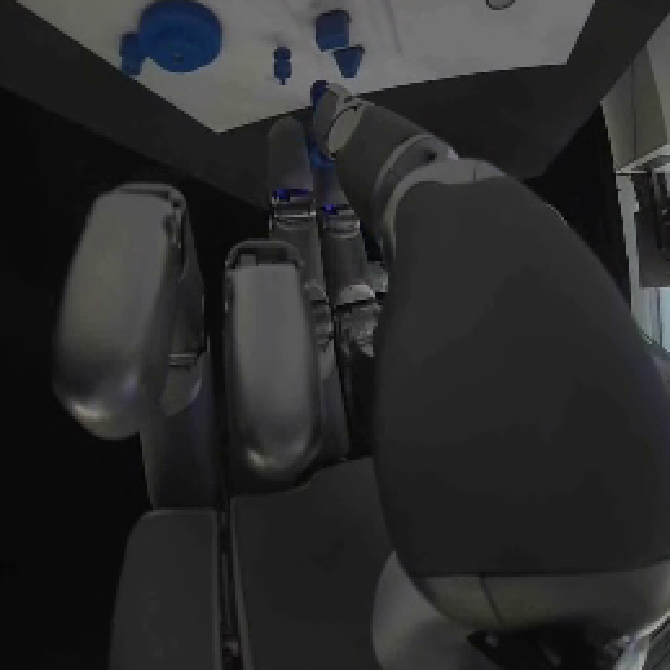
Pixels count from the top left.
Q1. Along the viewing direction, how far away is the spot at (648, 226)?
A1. 47.5 inches

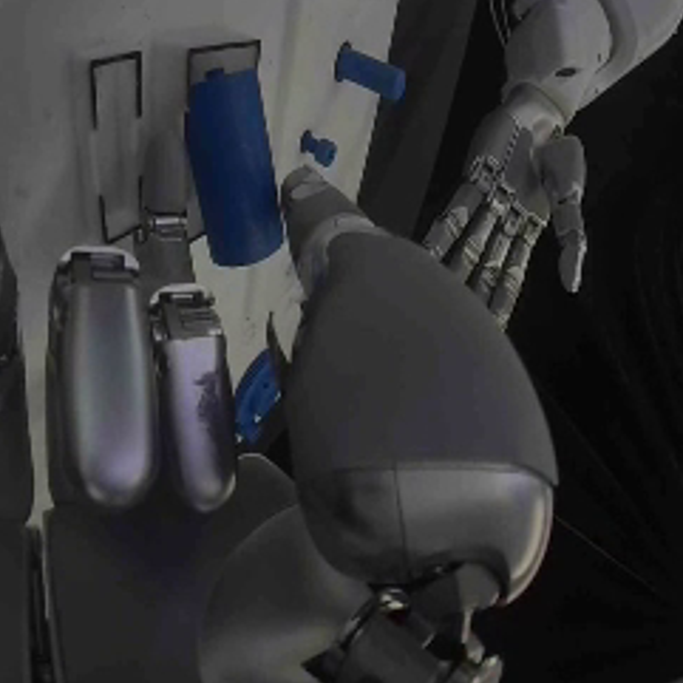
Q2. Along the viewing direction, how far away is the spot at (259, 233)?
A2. 5.4 inches

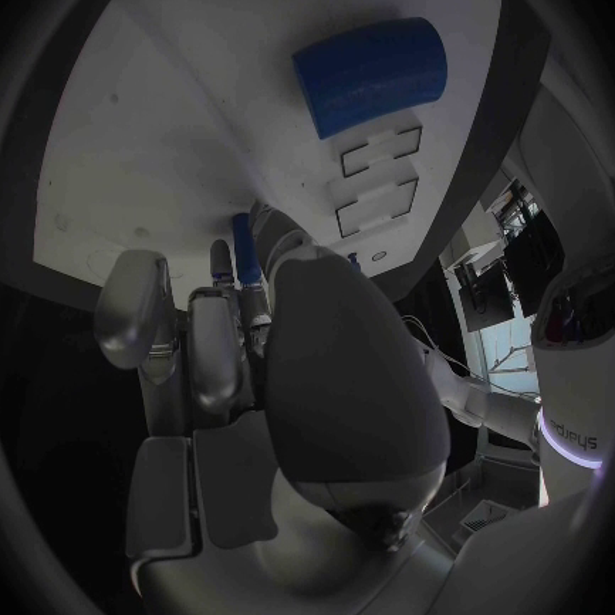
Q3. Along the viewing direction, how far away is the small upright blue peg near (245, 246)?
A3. 4.7 inches

